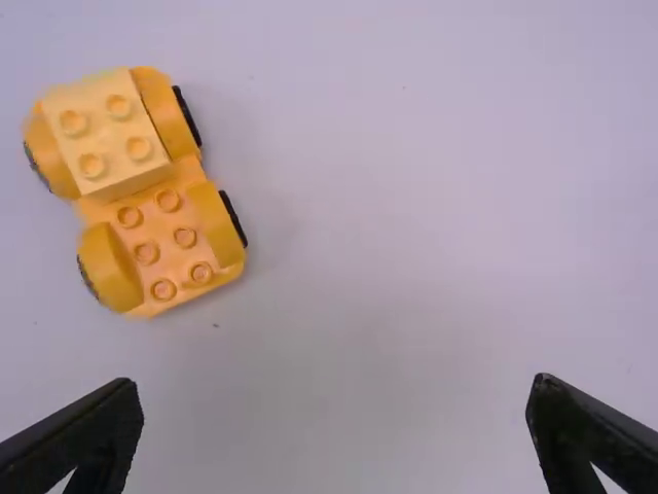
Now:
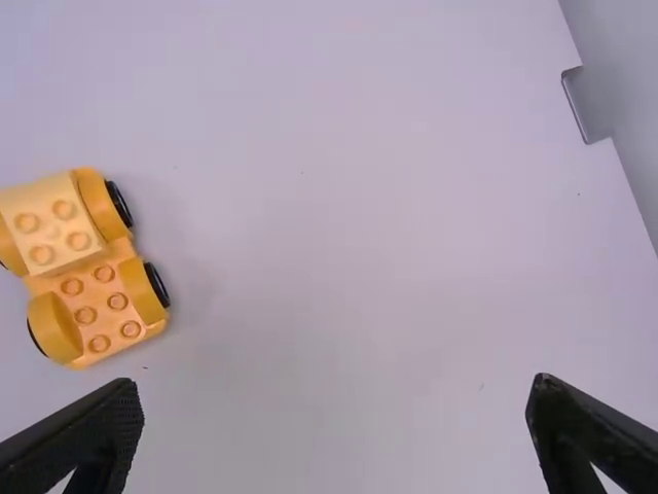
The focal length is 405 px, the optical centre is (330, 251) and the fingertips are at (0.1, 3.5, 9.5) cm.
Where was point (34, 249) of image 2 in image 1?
[84, 158]
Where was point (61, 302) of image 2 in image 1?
[117, 236]
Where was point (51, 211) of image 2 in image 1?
[105, 108]
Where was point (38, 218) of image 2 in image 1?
[89, 117]
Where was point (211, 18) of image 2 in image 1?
out of view
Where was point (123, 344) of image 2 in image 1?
[192, 292]
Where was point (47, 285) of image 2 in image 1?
[101, 214]
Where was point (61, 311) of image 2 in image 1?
[117, 247]
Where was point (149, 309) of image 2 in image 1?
[223, 248]
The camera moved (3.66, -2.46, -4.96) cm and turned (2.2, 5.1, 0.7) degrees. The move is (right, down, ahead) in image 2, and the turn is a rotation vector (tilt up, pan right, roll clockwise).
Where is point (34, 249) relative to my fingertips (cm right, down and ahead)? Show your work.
Same point in image 1: (84, 158)
Lens distortion: small
Corrected for the turn = (84, 158) rotated by (-2.2, -5.1, -0.7) degrees = (33, 172)
Disparity in y = 172 - 249 = -77 px
Pixels from centre = 172 - 251 = -79 px
Depth = (focal length * move down - pixels from centre * move ahead) / disparity = (405 * (-2.46) - (-79) * (-4.96)) / (-77) = (-996.3 - 391.84) / (-77) = -1388.14 / (-77) = 18.0 cm
Right of the camera ~ -13.3 cm
Down from the camera ~ -0.1 cm
Offset = (right, down, depth) - fingertips = (-13.3, -0.1, 18.0) - (0.1, 3.5, 9.5) = (-13.4, -3.6, 8.5) cm
Would closing now pinch that exact spot? no
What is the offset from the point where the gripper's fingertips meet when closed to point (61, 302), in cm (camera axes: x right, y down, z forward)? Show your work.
Same point in image 1: (117, 236)
Lens distortion: small
Corrected for the turn = (117, 236) rotated by (-2.2, -5.1, -0.7) degrees = (69, 254)
Disparity in y = 254 - 302 = -48 px
Pixels from centre = 254 - 251 = 3 px
Depth = (focal length * move down - pixels from centre * move ahead) / disparity = (405 * (-2.46) - 3 * (-4.96)) / (-48) = (-996.3 - (-14.88)) / (-48) = -981.42 / (-48) = 20.4 cm
Right of the camera ~ -13.7 cm
Down from the camera ~ 2.6 cm
Offset = (right, down, depth) - fingertips = (-13.7, 2.6, 20.4) - (0.1, 3.5, 9.5) = (-13.8, -0.9, 10.9) cm
Would closing now pinch that exact spot? no
